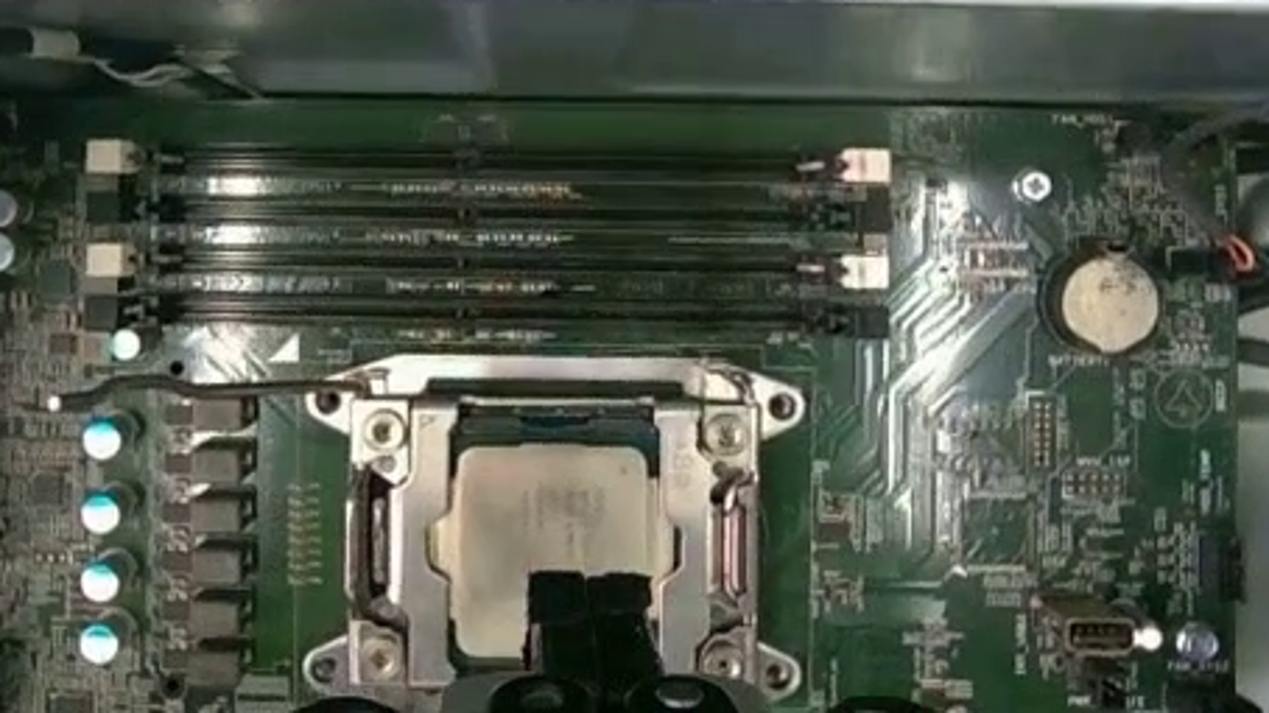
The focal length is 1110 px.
How far away from the viewer does the cpu cover sit (centimetres)? Use a full sentence.
The camera depth at the cpu cover is 22.4 cm.
Not the length, the width: how wide is the round coin battery (centimetres)? Use a full sentence.
From the image, the width of the round coin battery is estimated at 2.4 cm.
What distance separates the round coin battery at (x=1099, y=303) from the cpu cover at (x=384, y=532) (centimetres)? Use a full sentence.
Measured in 3D, the distance from the round coin battery to the cpu cover is 15.3 cm.
Looking at this photo, what's the depth of the round coin battery (centimetres)? Use a full sentence.
The range from the camera to the round coin battery is 22.4 cm.
